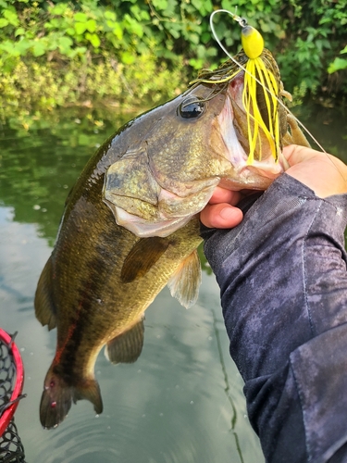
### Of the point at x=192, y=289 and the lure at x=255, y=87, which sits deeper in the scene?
the point at x=192, y=289

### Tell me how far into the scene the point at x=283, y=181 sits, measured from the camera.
43.4 cm

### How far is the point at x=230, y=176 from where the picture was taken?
44.4 cm

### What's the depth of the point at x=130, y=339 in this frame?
61.9 cm

